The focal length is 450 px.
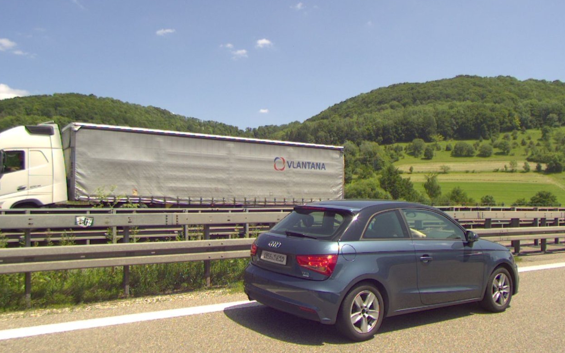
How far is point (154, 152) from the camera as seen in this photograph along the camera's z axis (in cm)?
1825

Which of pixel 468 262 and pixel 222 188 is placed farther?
pixel 222 188

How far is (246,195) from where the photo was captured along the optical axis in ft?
68.5

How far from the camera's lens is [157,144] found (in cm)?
1836

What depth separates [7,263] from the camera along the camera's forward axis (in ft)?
17.4

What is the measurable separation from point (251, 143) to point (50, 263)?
15612mm

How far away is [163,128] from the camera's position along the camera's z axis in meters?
18.5

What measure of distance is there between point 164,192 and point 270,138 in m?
5.90

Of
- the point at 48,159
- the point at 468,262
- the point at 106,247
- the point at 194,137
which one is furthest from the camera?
the point at 194,137

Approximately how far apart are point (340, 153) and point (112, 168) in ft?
39.4

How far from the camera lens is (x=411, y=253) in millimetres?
5025

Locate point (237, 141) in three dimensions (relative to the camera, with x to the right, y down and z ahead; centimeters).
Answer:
(-211, -155, 2056)

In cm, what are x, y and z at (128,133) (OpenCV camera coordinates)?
(-622, -166, 1767)

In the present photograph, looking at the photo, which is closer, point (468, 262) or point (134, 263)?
point (468, 262)

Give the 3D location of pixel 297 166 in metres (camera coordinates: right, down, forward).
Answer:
(0.73, -0.46, 22.62)

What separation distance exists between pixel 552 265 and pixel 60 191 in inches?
607

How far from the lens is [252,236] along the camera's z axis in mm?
4623

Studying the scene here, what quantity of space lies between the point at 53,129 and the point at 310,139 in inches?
470

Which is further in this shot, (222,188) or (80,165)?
(222,188)

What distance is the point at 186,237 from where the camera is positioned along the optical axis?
7985 millimetres

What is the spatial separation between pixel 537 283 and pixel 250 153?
1460cm

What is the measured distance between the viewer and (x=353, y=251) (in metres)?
4.63

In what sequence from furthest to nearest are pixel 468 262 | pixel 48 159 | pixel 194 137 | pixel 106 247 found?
pixel 194 137 → pixel 48 159 → pixel 106 247 → pixel 468 262
